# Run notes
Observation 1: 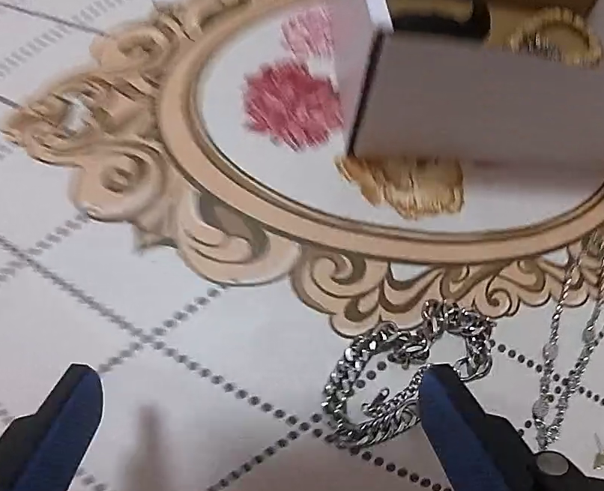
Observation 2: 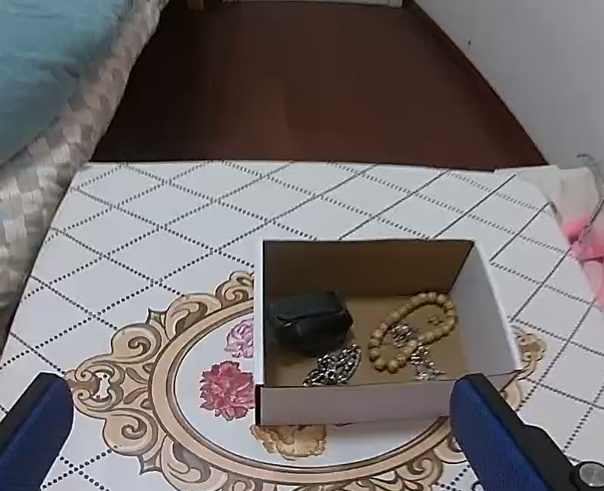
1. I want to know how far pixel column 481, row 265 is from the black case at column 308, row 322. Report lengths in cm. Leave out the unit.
14.3
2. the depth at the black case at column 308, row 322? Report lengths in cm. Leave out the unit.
32.4
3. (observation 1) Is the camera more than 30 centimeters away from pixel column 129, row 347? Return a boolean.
False
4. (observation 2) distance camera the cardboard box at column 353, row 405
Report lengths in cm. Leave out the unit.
29.0
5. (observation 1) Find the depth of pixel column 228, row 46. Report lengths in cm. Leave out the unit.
20.3
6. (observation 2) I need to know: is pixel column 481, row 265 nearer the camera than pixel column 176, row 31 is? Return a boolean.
True
